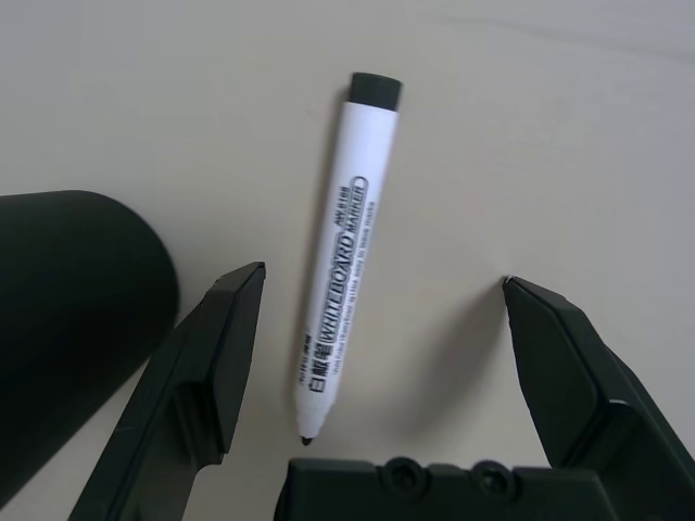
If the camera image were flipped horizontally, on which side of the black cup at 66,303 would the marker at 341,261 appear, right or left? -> left
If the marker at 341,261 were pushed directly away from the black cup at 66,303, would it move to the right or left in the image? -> right
